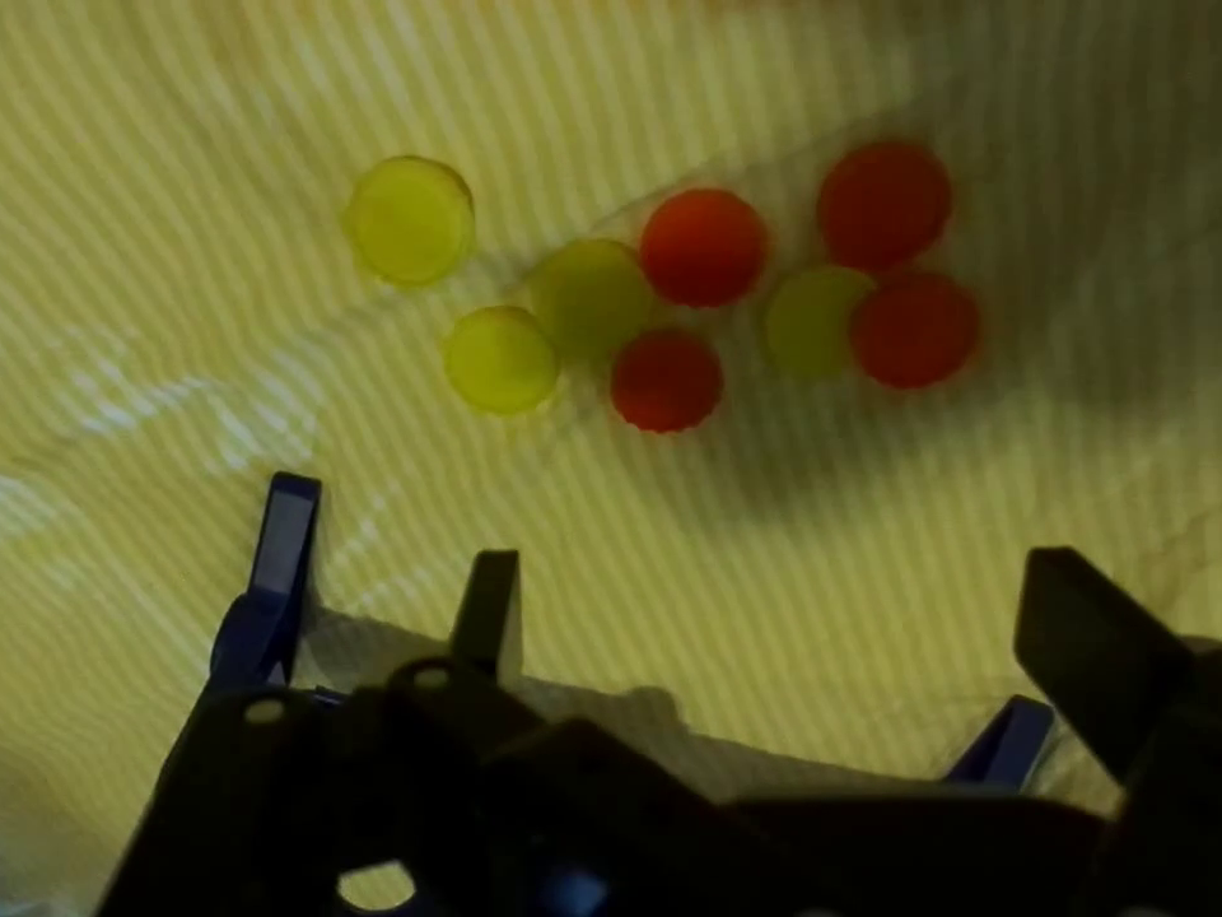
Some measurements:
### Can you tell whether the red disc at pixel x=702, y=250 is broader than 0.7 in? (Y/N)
Y

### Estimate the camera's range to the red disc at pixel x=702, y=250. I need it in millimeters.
That's 235 mm.

